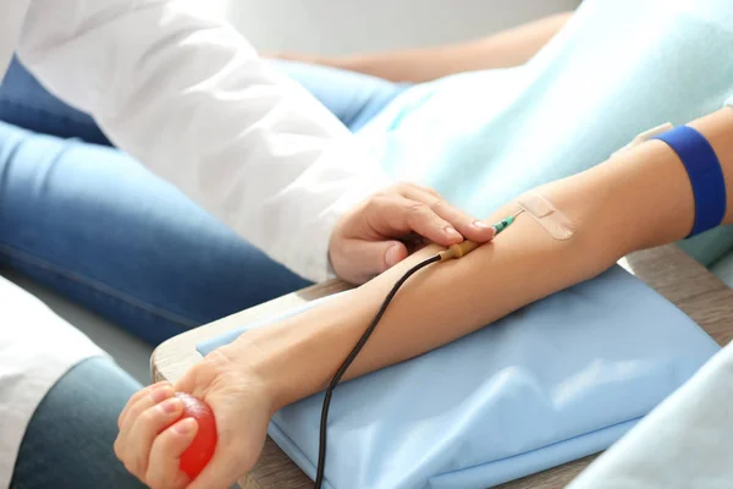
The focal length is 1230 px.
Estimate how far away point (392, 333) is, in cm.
96.6
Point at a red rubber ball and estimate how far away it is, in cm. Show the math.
Position in the image: (202, 435)
Opposite edges: (196, 477), (197, 397)
Apparent span = sqrt((197 - 196)**2 + (477 - 397)**2) = 80 px
True span ~ 5.7 cm
Depth = focal length * true span / apparent span = 1230 * 5.7 / 80 = 87.6 cm
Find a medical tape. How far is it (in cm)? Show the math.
Position in the image: (547, 215)
Opposite edges: (519, 196), (572, 236)
Apparent span = sqrt((572 - 519)**2 + (236 - 196)**2) = 66 px
True span ~ 5.6 cm
Depth = focal length * true span / apparent span = 1230 * 5.6 / 66 = 104.4 cm
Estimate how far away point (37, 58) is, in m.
1.36
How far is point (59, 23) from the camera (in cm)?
131.8
